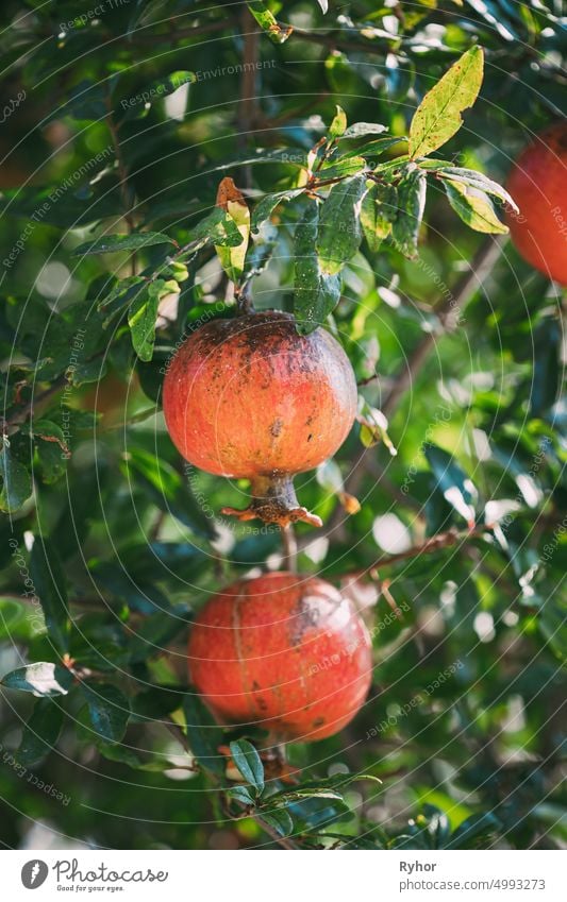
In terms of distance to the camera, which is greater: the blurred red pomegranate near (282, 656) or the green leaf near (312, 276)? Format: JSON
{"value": "blurred red pomegranate"}
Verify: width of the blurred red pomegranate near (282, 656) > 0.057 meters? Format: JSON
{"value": true}
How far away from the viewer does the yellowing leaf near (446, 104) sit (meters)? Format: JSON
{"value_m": 0.585}
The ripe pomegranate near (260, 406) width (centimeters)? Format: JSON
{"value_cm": 8.0}
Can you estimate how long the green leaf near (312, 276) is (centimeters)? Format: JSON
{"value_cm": 5.0}
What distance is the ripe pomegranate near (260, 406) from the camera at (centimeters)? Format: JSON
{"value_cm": 61.6}
